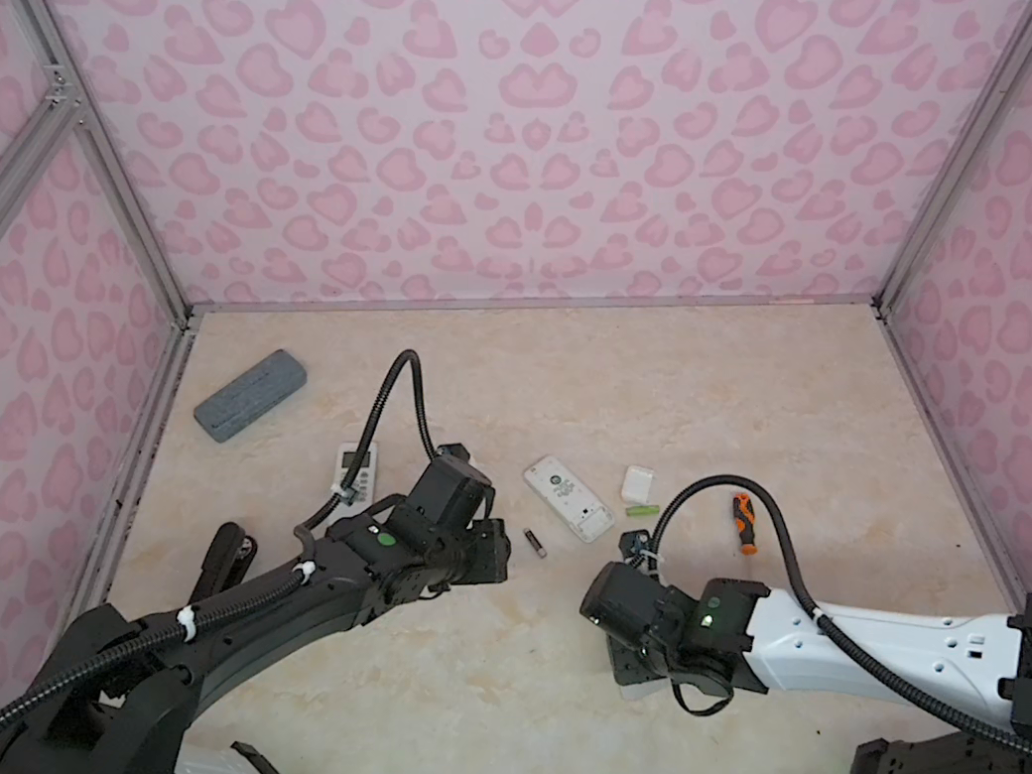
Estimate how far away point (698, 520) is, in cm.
97.7
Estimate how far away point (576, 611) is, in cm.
90.3
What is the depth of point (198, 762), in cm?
54.9
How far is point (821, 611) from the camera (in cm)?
53.9
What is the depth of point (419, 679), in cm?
85.0
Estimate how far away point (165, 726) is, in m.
0.417
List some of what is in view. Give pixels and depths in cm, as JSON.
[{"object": "grey rectangular sponge block", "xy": [250, 395], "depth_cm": 107.4}]
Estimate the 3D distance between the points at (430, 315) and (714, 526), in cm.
55.2
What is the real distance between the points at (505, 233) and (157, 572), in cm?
68.2
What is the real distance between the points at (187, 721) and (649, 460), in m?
0.725
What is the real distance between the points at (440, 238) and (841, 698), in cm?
81.6
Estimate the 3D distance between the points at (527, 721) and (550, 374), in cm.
49.9
